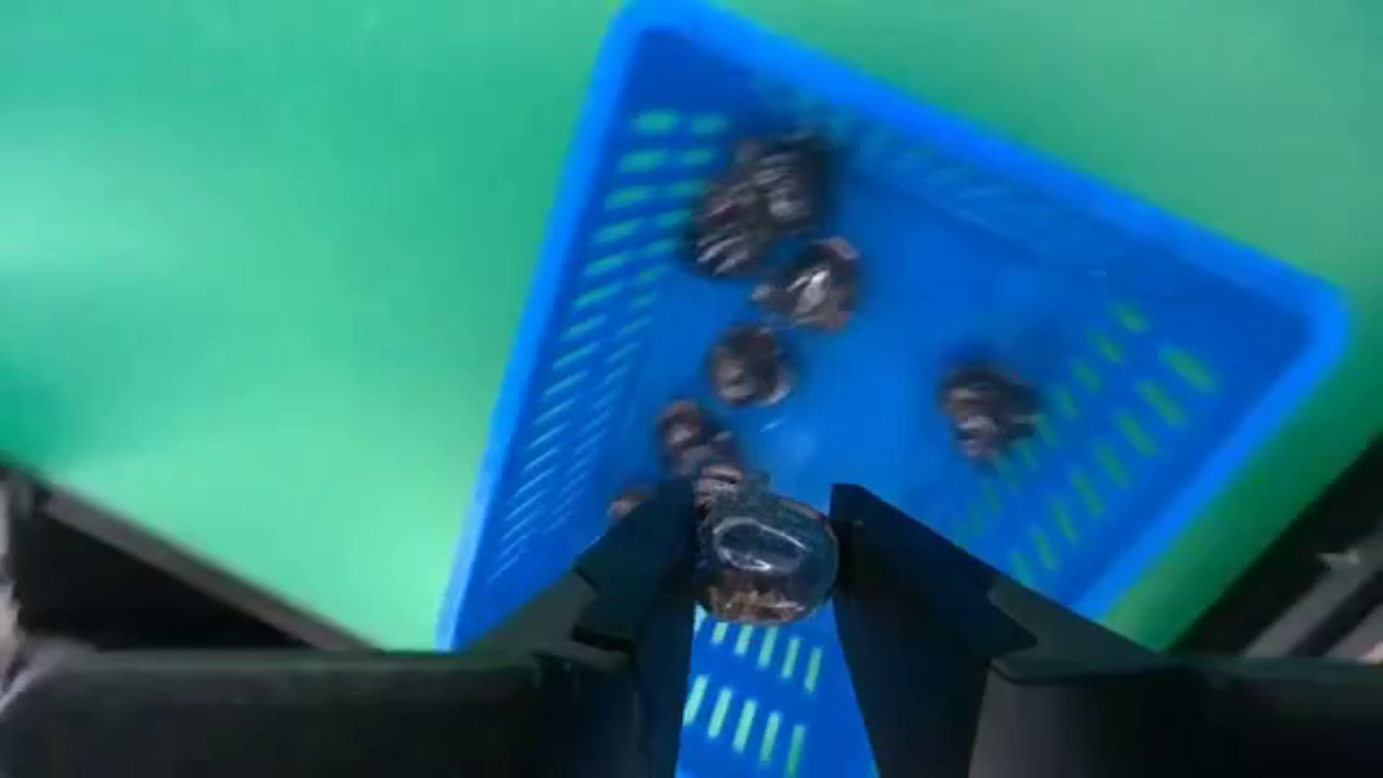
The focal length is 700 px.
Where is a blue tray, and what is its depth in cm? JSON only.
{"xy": [1077, 301], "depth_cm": 15.5}
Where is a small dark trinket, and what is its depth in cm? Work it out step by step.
Position in the image: (750, 370)
Opposite edges: (709, 366), (789, 366)
Size in the image = 789 - 709 = 80 px
Real size ≈ 2.1 cm
Distance = focal length × real size / size in the image = 700 × 2.1 / 80 = 18.4 cm
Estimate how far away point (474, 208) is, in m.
0.19
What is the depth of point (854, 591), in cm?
8.7
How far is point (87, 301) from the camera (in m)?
0.25
